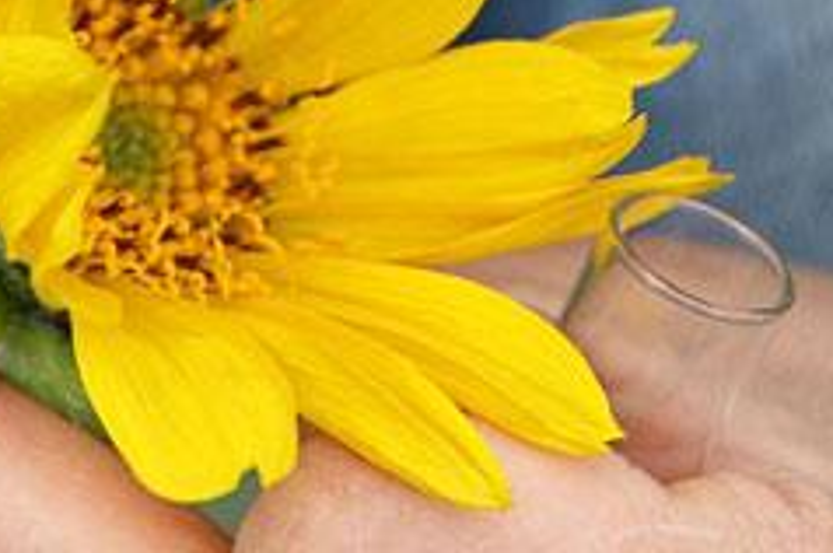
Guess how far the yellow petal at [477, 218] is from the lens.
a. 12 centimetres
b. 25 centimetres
b. 25 centimetres
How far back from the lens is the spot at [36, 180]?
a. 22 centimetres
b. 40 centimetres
a. 22 centimetres
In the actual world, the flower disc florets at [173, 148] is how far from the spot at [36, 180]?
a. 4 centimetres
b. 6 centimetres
a. 4 centimetres
